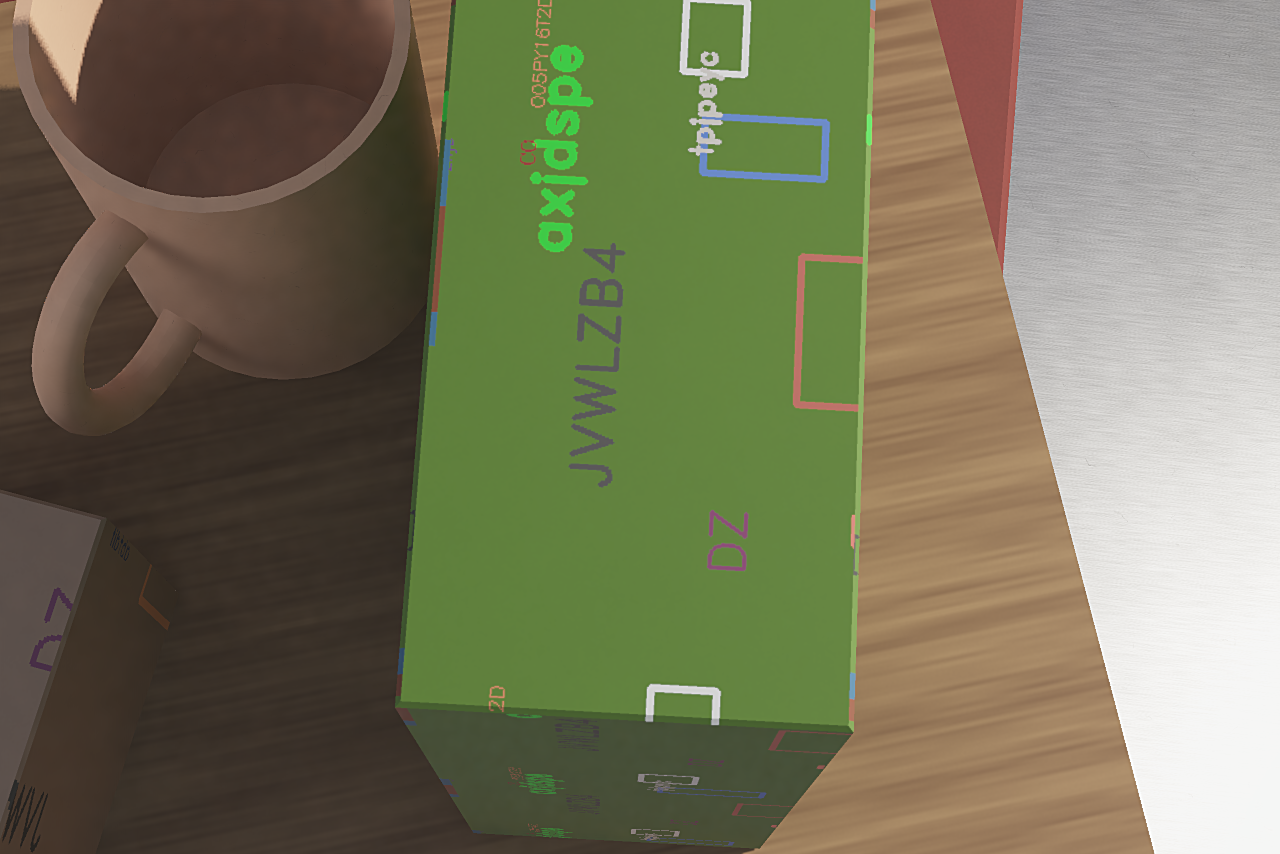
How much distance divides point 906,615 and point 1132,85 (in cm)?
91.6

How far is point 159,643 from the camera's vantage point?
525mm

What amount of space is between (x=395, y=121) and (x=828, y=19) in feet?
0.415

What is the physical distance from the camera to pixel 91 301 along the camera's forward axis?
0.450 metres

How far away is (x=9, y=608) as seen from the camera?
0.449 m

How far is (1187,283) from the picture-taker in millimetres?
1354

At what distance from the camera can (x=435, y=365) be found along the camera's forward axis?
33.5cm

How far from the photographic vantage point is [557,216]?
1.118 feet

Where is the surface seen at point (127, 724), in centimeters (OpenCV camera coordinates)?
(-11.3, 6.5, 51.4)

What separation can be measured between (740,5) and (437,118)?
8.74 inches

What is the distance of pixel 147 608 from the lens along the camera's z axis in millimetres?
505

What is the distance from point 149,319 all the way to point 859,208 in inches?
9.98

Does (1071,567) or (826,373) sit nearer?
(826,373)

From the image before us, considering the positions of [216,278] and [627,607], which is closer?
[627,607]

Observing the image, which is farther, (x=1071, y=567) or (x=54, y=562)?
(x=1071, y=567)

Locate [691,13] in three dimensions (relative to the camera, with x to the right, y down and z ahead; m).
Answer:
(0.008, -0.062, 0.349)

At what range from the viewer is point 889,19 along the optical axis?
570mm
